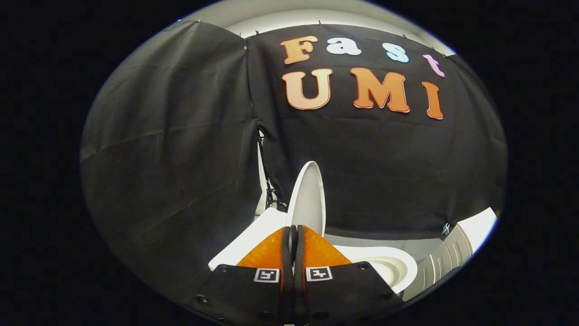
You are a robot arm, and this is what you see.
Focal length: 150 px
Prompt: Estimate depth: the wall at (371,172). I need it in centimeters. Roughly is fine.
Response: Around 90 cm.

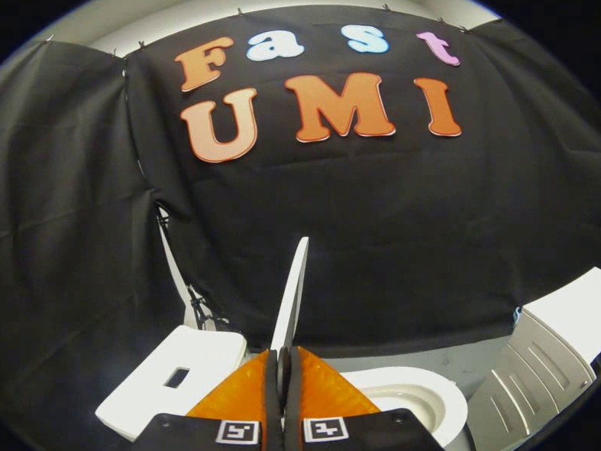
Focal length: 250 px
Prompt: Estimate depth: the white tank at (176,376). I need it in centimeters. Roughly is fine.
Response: Around 37 cm.

